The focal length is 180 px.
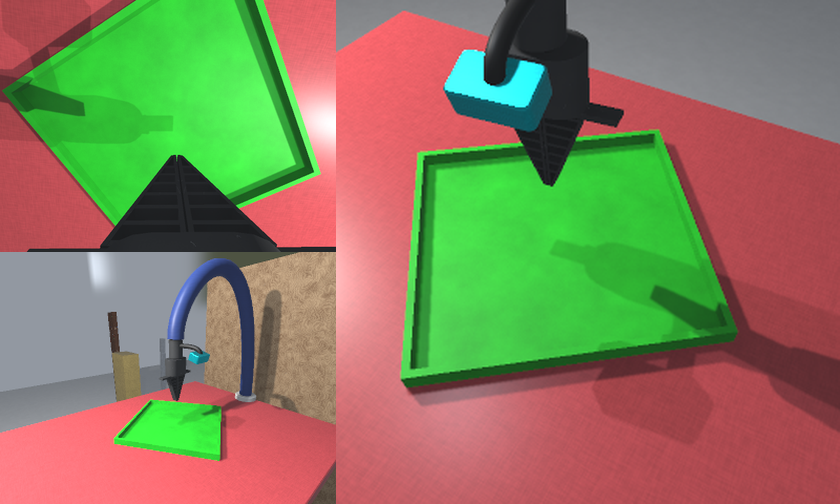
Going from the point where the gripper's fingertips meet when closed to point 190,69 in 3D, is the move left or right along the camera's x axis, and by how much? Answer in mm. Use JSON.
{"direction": "right", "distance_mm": 20}

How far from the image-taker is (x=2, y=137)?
0.248m

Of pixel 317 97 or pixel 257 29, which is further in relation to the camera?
pixel 317 97

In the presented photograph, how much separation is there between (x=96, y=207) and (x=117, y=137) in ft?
0.435

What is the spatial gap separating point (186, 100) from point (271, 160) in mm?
154

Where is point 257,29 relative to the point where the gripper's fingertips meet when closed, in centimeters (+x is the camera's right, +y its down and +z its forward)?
(9.6, -14.5, 4.7)

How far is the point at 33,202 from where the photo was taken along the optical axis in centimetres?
28.3

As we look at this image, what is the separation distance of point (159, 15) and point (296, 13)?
15.7cm

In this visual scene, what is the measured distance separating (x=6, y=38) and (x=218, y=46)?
252 millimetres

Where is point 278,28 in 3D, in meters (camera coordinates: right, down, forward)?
(0.130, -0.115, 0.206)

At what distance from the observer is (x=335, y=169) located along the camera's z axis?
0.265 m

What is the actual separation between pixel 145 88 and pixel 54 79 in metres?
0.115

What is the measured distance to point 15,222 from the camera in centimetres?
29.6

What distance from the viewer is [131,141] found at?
247mm

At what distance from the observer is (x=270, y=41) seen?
0.194 m

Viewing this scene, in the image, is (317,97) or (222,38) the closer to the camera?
(222,38)

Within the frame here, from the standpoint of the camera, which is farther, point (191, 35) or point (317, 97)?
point (317, 97)

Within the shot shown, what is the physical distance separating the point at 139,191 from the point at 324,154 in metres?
0.280

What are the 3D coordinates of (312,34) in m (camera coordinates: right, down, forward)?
(0.171, -0.109, 0.209)

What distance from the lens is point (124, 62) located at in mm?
215

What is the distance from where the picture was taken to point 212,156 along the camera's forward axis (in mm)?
255

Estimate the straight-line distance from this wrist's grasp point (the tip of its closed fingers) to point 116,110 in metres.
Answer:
0.121

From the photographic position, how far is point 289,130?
243 mm

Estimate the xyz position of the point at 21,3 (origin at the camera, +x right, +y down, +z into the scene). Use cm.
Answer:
(-16.6, -13.8, 19.8)
